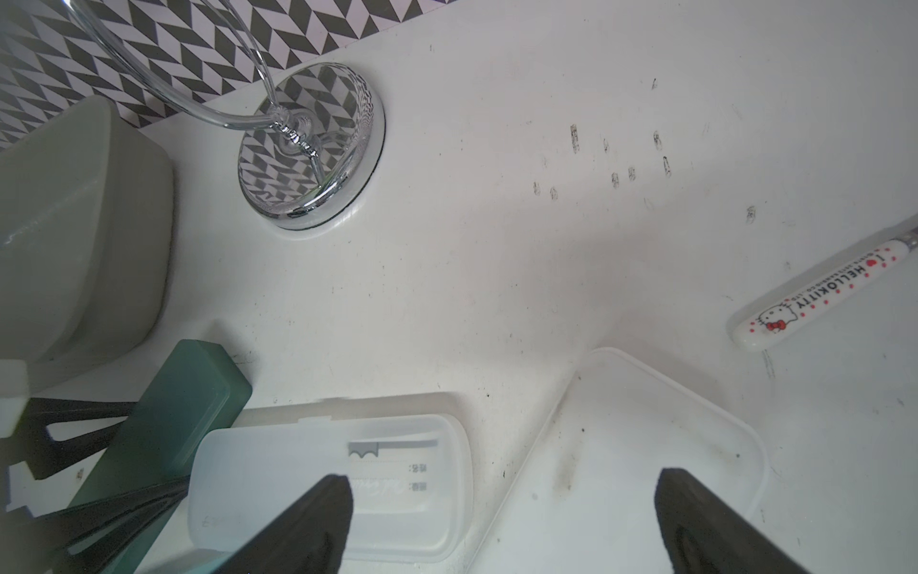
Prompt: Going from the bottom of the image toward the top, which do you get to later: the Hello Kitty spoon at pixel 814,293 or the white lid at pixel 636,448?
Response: the Hello Kitty spoon

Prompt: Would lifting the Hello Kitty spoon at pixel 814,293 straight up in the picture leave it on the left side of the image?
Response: no

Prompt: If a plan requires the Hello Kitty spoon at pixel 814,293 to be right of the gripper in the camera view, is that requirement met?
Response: yes

